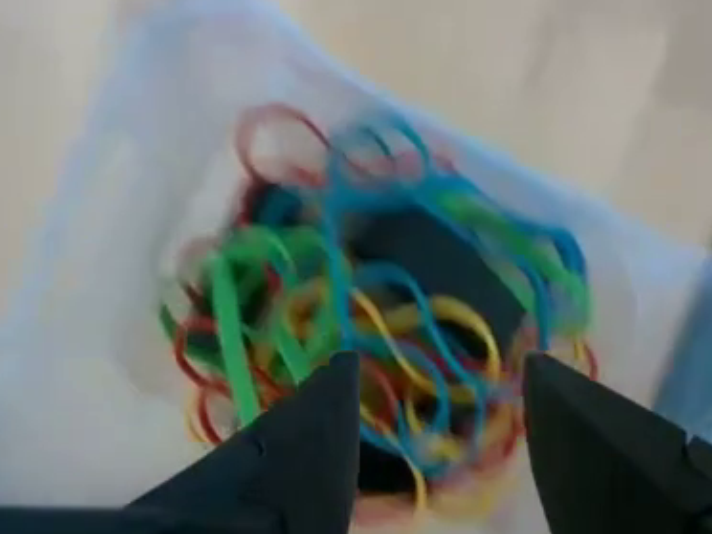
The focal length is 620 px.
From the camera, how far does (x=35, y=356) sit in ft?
0.726

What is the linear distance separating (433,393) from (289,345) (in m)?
0.045

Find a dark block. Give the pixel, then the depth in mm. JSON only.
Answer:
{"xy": [418, 255], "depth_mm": 184}

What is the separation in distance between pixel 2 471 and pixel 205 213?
4.78 inches

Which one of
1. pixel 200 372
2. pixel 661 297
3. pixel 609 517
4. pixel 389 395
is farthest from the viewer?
pixel 661 297

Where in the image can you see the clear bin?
(64,402)

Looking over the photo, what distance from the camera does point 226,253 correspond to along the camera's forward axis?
0.612ft

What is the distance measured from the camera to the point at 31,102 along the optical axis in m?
0.209

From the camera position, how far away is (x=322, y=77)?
21.4cm

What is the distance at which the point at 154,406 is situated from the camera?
22.7cm

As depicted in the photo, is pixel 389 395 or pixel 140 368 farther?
pixel 140 368

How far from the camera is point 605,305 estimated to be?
0.767ft

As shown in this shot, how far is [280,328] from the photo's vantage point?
0.183 m

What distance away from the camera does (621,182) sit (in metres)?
0.228

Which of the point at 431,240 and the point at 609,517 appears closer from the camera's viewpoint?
the point at 609,517

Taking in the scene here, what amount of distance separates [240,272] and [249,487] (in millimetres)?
131

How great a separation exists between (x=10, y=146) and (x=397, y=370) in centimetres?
15.0

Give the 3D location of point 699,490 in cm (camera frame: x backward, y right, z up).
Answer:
(-6.0, 3.4, -2.2)

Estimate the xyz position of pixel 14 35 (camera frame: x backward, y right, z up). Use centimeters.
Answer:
(-20.6, -11.3, 7.7)
